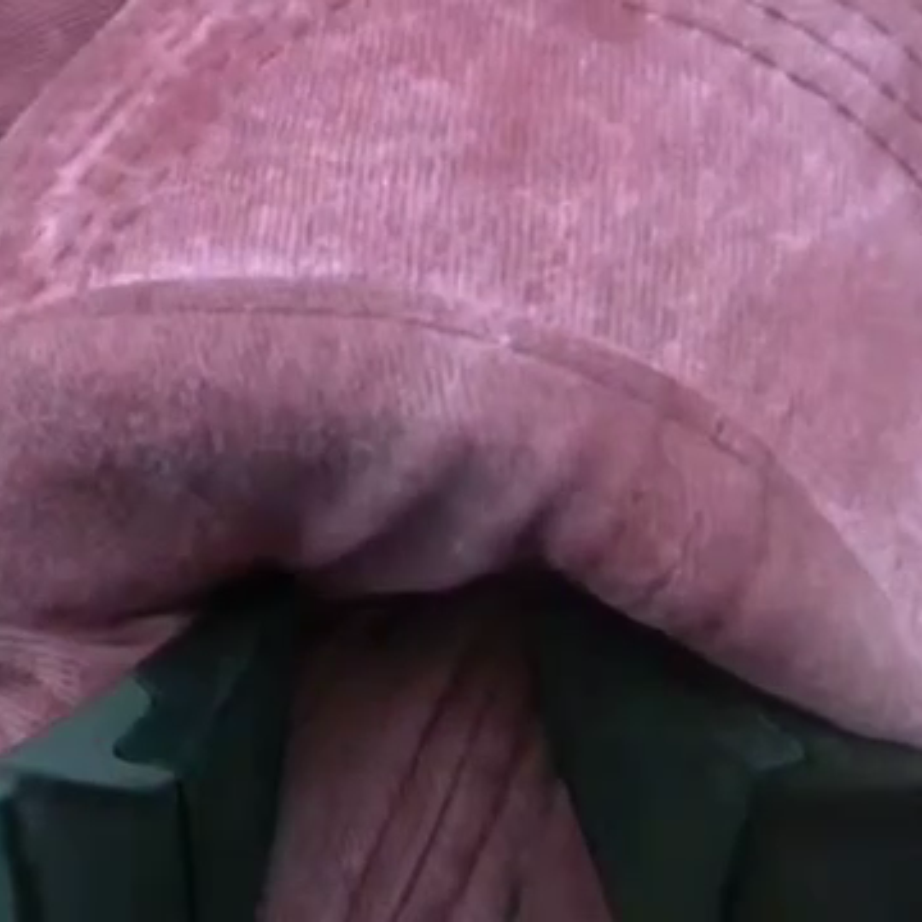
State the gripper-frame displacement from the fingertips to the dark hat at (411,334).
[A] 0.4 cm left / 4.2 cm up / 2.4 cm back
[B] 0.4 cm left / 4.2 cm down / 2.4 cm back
A
